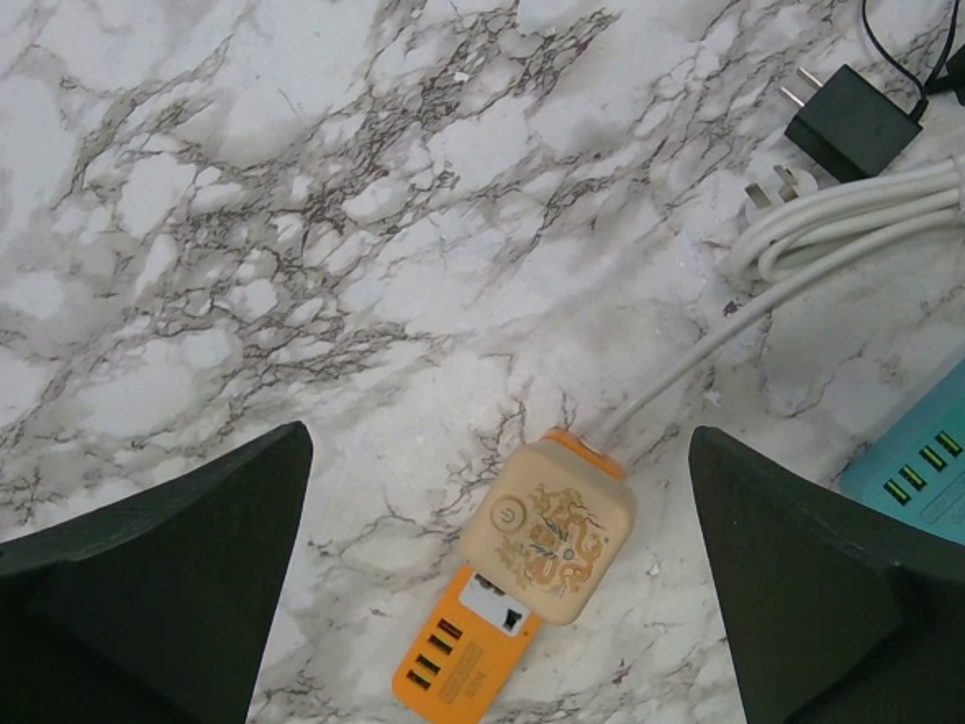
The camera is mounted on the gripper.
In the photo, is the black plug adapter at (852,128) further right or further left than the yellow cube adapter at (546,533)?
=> right
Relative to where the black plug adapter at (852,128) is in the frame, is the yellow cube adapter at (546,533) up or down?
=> down
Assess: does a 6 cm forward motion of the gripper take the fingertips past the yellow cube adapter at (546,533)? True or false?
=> True
